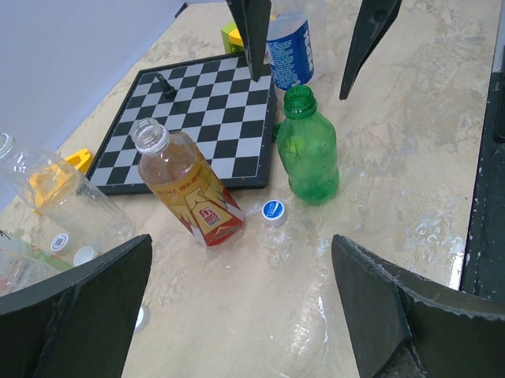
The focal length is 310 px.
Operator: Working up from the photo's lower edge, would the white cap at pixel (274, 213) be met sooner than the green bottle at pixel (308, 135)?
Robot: yes
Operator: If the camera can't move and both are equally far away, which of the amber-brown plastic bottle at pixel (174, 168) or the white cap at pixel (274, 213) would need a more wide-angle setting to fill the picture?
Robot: the amber-brown plastic bottle
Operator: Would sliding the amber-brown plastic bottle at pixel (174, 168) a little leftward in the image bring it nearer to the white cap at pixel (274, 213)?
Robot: no
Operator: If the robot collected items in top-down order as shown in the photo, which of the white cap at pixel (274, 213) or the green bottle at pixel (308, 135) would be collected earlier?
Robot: the green bottle
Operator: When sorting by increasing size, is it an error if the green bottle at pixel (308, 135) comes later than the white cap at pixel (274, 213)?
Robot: no
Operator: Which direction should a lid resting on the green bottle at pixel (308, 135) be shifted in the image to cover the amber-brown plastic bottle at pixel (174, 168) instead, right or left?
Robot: left
